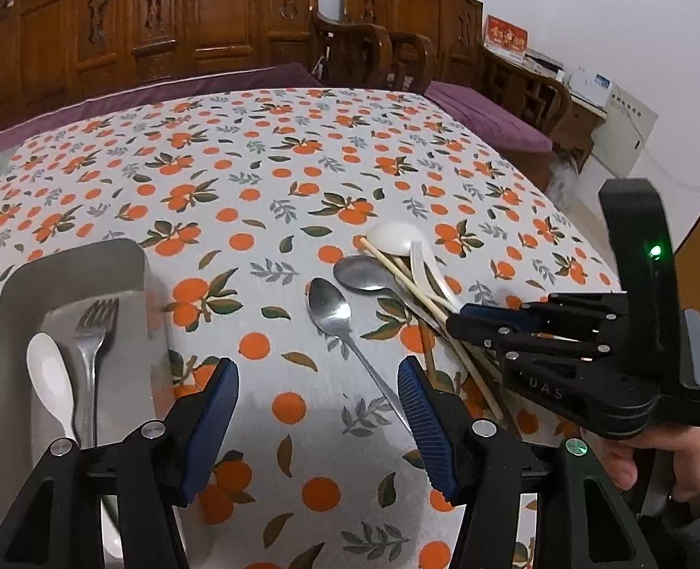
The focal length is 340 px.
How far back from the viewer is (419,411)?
0.325ft

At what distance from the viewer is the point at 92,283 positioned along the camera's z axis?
19.7 cm

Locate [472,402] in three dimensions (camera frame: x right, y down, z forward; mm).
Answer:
(88, 83, 215)

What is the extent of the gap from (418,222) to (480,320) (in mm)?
159

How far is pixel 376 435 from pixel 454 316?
9.4 centimetres

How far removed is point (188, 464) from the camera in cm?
6.5

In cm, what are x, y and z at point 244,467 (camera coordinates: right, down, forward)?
(-5.8, 10.5, 16.4)

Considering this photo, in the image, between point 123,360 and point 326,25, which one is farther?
point 326,25

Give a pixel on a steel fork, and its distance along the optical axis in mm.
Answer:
(95, 334), 175 mm

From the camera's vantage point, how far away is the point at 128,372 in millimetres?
179

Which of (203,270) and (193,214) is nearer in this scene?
(203,270)

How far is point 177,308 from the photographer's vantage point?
221 mm

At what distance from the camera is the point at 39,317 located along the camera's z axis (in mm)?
176

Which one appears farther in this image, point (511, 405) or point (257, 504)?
point (511, 405)

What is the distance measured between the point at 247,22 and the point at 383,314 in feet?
3.912

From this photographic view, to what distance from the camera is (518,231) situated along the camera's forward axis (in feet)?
1.196

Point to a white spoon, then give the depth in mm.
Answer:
[49, 372], 144 mm

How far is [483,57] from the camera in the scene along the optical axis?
3.976ft

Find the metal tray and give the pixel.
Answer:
(16, 291)

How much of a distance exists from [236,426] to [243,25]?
1.251 m
